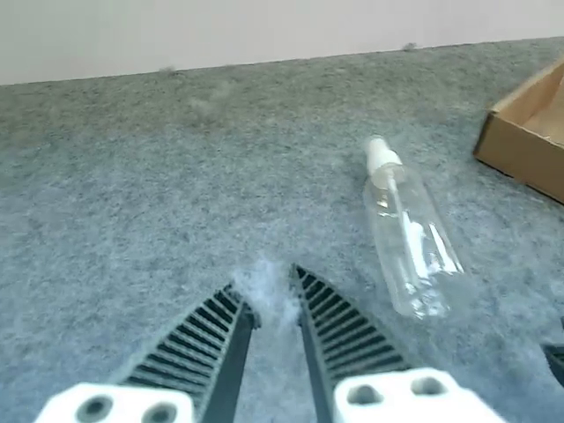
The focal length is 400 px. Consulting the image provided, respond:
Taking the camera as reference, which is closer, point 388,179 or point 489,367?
point 489,367

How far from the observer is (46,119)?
0.364m

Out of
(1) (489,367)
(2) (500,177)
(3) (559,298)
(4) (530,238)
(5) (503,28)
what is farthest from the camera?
(5) (503,28)

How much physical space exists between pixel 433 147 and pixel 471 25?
208 millimetres

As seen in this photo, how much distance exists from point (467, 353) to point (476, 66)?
0.328 m

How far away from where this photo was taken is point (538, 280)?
0.759 feet

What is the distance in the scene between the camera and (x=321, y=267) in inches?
9.47

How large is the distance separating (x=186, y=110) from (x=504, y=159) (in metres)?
0.268

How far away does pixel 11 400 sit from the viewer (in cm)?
18.8

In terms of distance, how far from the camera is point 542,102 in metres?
0.343

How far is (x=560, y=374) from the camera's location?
0.497 ft

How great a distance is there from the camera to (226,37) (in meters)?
0.407

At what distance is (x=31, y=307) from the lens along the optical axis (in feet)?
0.737

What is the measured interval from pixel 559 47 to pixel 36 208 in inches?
21.39

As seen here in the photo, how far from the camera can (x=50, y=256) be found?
250 millimetres

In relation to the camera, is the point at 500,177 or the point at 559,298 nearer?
the point at 559,298

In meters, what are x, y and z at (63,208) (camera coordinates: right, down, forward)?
(-0.153, 0.000, 0.281)

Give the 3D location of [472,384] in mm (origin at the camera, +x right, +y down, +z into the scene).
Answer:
(91, 84, 191)

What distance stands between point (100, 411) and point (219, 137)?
284mm

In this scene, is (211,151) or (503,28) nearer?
(211,151)

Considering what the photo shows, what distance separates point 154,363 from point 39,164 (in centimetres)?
28.9

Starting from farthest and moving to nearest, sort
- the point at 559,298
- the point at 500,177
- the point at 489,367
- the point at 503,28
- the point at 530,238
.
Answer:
the point at 503,28 > the point at 500,177 > the point at 530,238 > the point at 559,298 > the point at 489,367

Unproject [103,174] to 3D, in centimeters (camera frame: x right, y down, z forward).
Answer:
(-13.6, -2.6, 30.7)
